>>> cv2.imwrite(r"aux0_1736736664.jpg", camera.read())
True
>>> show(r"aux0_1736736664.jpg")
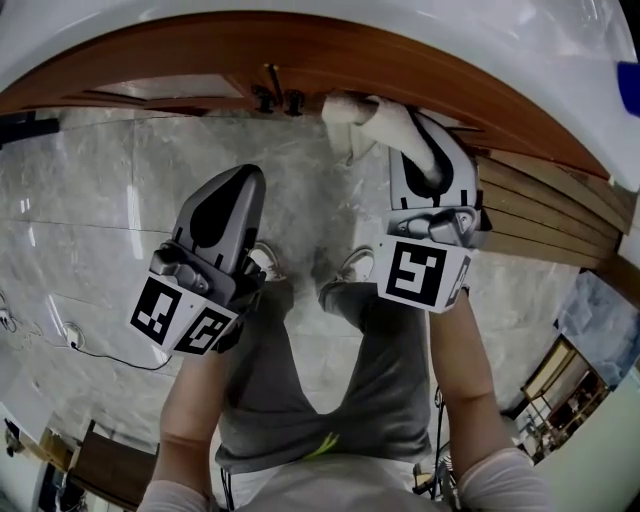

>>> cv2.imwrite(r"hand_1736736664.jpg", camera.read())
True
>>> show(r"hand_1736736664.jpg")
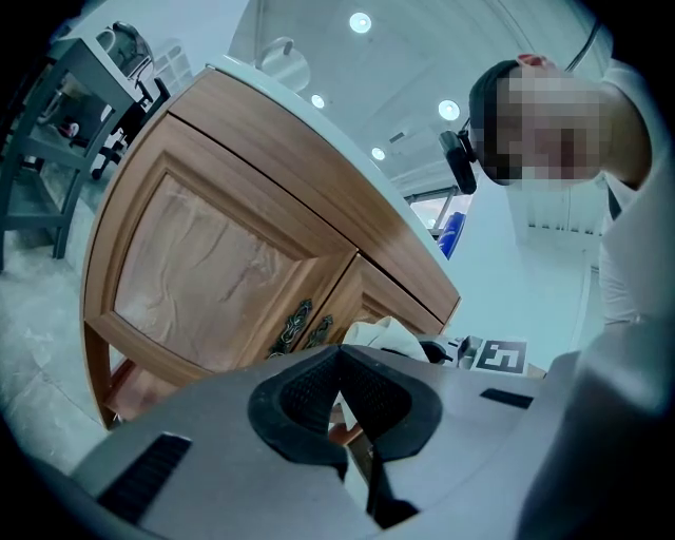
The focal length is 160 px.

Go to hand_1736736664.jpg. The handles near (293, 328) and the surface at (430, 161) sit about 605.2 centimeters from each other.
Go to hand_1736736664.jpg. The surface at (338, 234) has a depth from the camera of 17.8 centimeters.
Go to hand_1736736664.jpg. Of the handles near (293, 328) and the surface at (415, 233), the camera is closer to the handles near (293, 328).
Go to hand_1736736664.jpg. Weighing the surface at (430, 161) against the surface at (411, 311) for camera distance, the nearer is the surface at (411, 311).
